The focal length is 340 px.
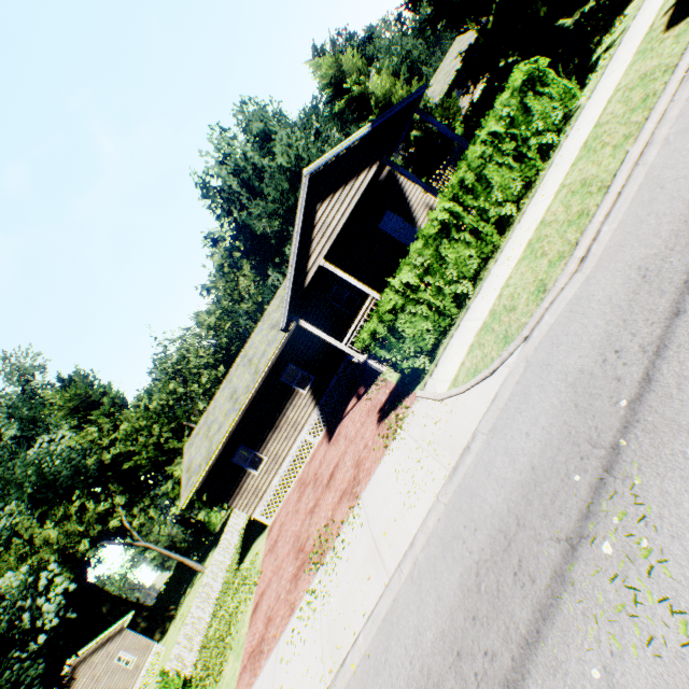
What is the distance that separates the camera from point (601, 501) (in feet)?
11.2

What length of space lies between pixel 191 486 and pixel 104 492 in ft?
120

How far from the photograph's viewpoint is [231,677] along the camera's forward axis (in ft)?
35.4

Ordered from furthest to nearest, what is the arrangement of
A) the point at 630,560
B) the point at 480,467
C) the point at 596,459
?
the point at 480,467 → the point at 596,459 → the point at 630,560

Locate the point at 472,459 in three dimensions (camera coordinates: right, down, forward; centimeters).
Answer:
(209, 188, 565)

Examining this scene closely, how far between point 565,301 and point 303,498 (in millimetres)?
13113

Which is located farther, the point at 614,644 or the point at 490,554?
the point at 490,554

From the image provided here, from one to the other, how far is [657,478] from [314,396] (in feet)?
53.8

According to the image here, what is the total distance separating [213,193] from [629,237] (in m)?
63.2

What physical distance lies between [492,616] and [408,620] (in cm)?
167

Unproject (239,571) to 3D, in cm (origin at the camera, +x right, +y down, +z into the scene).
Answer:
(-594, 1282, 1948)

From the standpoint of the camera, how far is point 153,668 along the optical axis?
30781 millimetres

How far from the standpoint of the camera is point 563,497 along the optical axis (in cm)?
381

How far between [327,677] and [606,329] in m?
7.21

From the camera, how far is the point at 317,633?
281 inches

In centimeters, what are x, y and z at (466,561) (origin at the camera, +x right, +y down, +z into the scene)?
(162, 288, 457)

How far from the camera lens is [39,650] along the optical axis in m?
12.4

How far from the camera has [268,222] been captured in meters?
49.9

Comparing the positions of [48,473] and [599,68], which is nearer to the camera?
[599,68]

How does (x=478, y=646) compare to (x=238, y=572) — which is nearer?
(x=478, y=646)

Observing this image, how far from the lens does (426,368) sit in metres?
9.29

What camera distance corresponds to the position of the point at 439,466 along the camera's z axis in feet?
20.9

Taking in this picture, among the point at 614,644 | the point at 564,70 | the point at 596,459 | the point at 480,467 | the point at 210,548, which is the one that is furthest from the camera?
the point at 210,548
